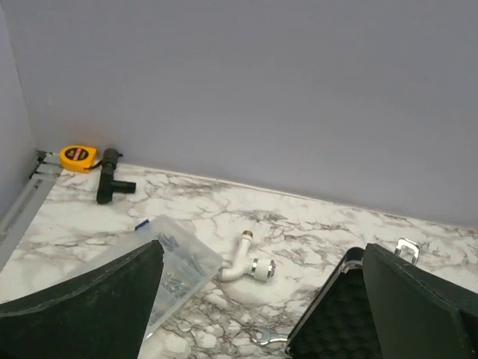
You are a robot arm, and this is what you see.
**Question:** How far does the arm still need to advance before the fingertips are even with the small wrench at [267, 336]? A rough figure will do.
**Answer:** Approx. 10cm

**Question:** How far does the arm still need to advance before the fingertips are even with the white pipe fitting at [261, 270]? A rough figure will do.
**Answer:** Approx. 20cm

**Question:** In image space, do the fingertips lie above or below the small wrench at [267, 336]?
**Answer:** Above

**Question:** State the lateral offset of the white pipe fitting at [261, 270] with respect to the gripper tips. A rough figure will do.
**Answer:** 2cm left

